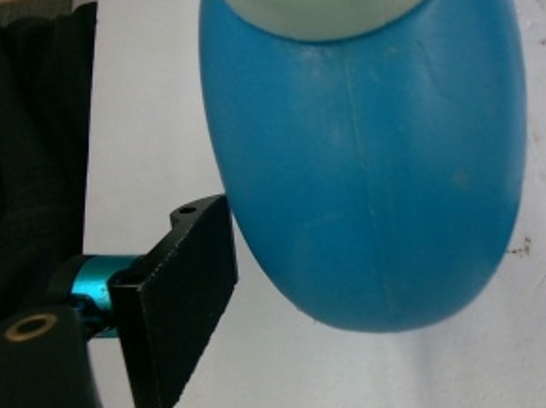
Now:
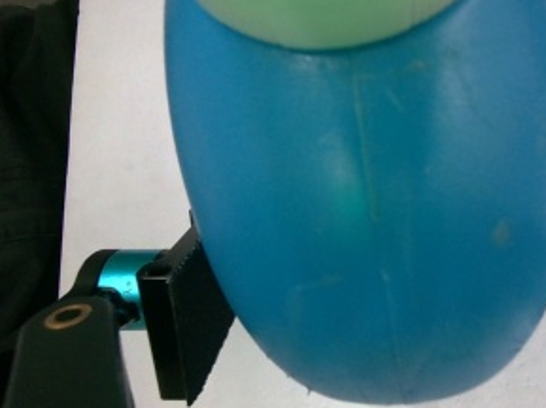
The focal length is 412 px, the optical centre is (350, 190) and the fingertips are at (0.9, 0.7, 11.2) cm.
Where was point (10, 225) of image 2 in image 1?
[34, 220]
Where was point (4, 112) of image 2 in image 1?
[28, 116]
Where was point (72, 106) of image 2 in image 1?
[91, 110]
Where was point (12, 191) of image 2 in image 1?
[35, 189]
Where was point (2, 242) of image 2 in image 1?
[27, 236]
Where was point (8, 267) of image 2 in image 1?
[32, 259]
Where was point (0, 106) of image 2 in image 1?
[24, 110]
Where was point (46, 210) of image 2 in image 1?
[68, 206]
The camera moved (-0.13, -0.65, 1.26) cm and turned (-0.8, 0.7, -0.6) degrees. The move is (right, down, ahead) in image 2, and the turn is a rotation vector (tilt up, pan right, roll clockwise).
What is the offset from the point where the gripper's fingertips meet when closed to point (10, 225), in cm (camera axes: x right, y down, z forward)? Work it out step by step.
Match in image 1: (34, 220)
Lens distortion: small
Corrected for the turn = (34, 220) rotated by (0.8, -0.7, 0.6) degrees = (26, 211)
Disparity in x = 26 - 10 = 16 px
Pixels from centre = 26 - 350 = -324 px
Depth = (focal length * move right - pixels from centre * move ahead) / disparity = (412 * (-0.13) - (-324) * 1.26) / 16 = (-53.56 - (-408.24)) / 16 = 354.68 / 16 = 22.2 cm
Right of the camera ~ -18.6 cm
Down from the camera ~ 1.9 cm
From the fingertips = (right, down, depth) - fingertips = (-18.6, 1.9, 22.2) - (0.9, 0.7, 11.2) = (-19.5, 1.2, 11.0) cm
Between the fingers? no
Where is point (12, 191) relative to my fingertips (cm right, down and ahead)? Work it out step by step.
Match in image 1: (35, 189)
Lens distortion: small
Corrected for the turn = (35, 189) rotated by (0.8, -0.7, 0.6) degrees = (27, 180)
Disparity in x = 27 - 12 = 15 px
Pixels from centre = 27 - 350 = -323 px
Depth = (focal length * move right - pixels from centre * move ahead) / disparity = (412 * (-0.13) - (-323) * 1.26) / 15 = (-53.56 - (-406.98)) / 15 = 353.42 / 15 = 23.6 cm
Right of the camera ~ -19.6 cm
Down from the camera ~ 0.1 cm
From the fingertips = (right, down, depth) - fingertips = (-19.6, 0.1, 23.6) - (0.9, 0.7, 11.2) = (-20.5, -0.6, 12.4) cm
Between the fingers? no
